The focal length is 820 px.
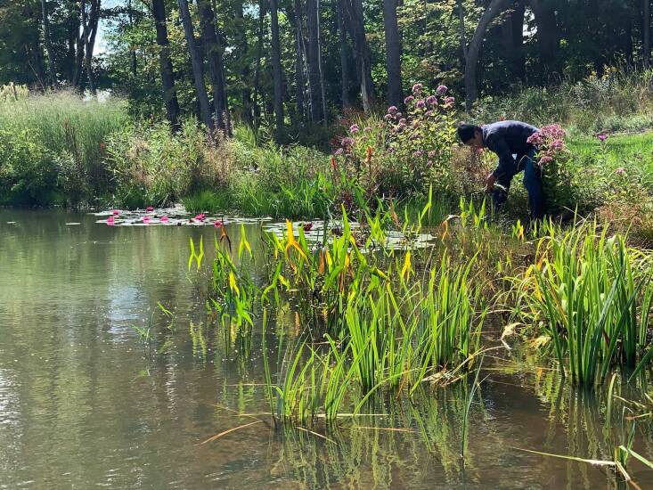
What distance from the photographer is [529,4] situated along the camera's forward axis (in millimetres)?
28703

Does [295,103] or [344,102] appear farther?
[295,103]

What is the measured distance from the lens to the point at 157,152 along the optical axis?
17.0m

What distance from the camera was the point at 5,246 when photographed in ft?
35.8

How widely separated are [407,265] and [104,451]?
8.44ft

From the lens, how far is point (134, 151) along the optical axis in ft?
56.2

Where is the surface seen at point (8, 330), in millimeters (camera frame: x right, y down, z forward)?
(-2258, 610, 5844)

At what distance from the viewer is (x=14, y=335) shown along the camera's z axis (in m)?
5.70

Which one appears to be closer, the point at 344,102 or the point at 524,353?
the point at 524,353

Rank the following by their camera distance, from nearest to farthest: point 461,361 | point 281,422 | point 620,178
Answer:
point 281,422, point 461,361, point 620,178

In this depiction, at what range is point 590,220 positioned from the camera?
8.80 m

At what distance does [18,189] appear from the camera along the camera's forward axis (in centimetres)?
1819

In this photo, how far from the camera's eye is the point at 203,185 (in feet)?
54.1

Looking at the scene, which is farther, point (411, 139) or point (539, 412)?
point (411, 139)

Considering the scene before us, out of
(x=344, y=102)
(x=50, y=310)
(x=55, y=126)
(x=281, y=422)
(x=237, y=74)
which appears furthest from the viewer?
(x=237, y=74)

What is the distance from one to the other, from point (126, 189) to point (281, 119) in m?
9.62

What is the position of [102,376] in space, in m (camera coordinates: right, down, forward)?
(-1.27, 0.75, 4.68)

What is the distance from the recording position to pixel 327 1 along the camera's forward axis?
34719mm

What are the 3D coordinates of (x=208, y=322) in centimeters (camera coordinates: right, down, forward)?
(-87, 56, 602)

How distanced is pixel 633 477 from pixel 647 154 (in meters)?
9.08

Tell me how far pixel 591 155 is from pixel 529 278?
6.38 meters

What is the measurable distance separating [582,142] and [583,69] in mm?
13877

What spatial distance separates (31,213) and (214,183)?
373 cm
